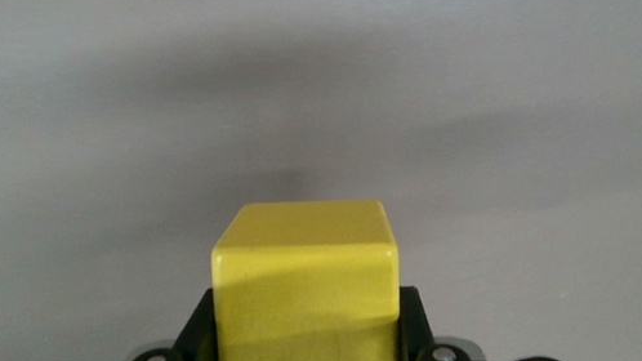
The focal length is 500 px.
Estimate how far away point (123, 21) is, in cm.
24.7
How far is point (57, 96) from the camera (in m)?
0.255
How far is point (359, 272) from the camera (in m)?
0.135
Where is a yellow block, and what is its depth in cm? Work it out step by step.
Pixel: (306, 272)
Opposite edges: (215, 313), (397, 308)
Apparent size = sqrt((397 - 215)^2 + (313 - 308)^2) = 182 px
Physical size ≈ 5.0 cm
Distance from the camera = focal length * physical size / apparent size = 500 * 5.0 / 182 = 13.7 cm
